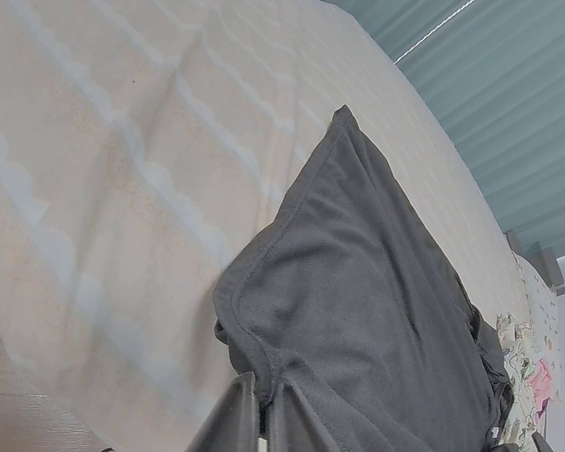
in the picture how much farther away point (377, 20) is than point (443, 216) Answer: 0.721m
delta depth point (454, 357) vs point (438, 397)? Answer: 0.051m
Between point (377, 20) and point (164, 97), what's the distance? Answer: 1.584m
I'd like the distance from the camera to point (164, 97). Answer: 0.182m
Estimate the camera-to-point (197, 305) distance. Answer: 0.140m
